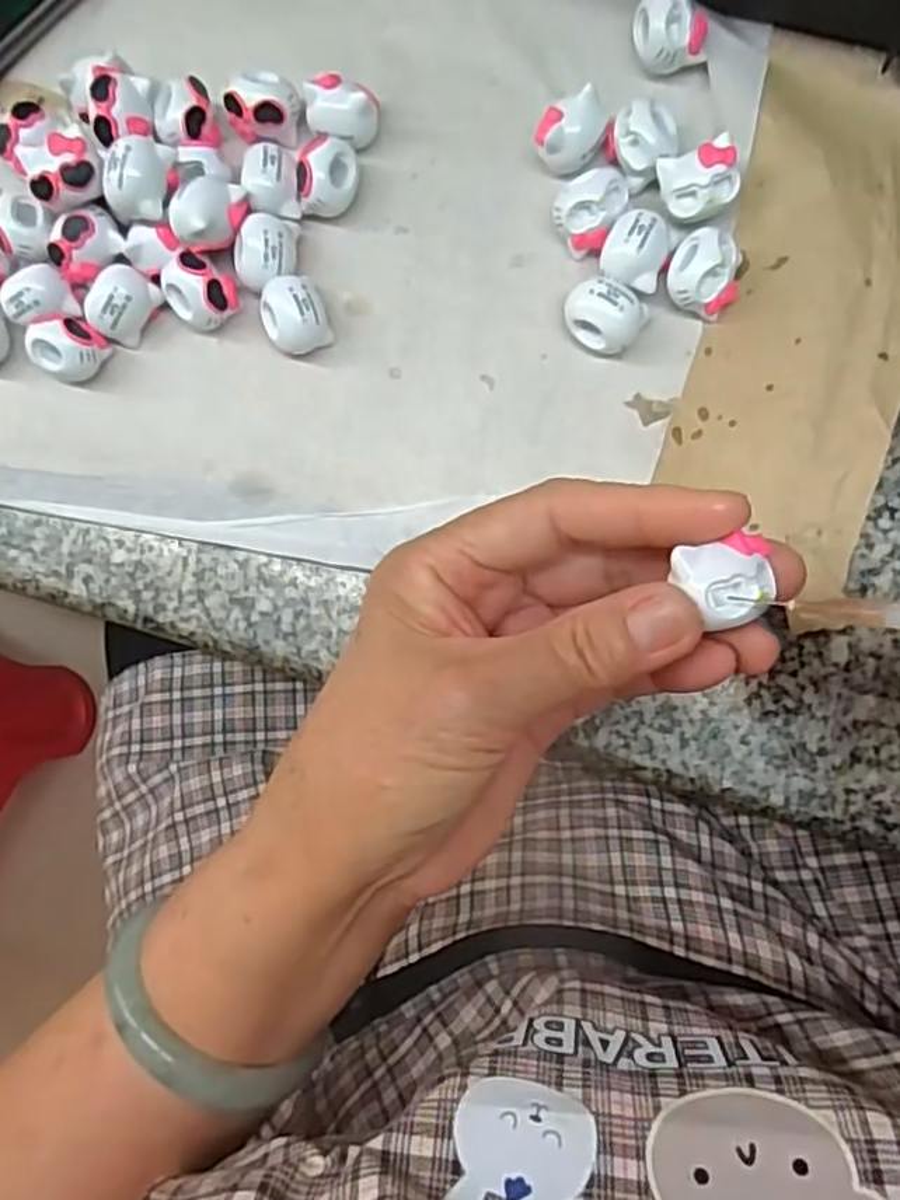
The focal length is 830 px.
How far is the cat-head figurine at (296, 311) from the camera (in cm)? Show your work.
Opposite edges: (296, 275), (296, 357)
Actual size ~ 2.9 cm
Size in pixels = 357 - 275 = 82 px
Depth = focal length * actual size / size in pixels = 830 * 2.9 / 82 = 29.4 cm
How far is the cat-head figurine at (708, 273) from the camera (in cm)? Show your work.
Opposite edges: (704, 226), (704, 321)
Actual size ~ 3.1 cm
Size in pixels = 321 - 226 = 95 px
Depth = focal length * actual size / size in pixels = 830 * 3.1 / 95 = 27.1 cm
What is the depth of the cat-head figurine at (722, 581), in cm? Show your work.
Opposite edges: (668, 581), (768, 556)
Actual size ~ 2.4 cm
Size in pixels = sqrt((768 - 668)**2 + (581 - 556)**2) = 103 px
Depth = focal length * actual size / size in pixels = 830 * 2.4 / 103 = 19.3 cm
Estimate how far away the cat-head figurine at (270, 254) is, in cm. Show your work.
Opposite edges: (257, 212), (258, 296)
Actual size ~ 3.0 cm
Size in pixels = sqrt((258 - 257)**2 + (296 - 212)**2) = 84 px
Depth = focal length * actual size / size in pixels = 830 * 3.0 / 84 = 29.6 cm
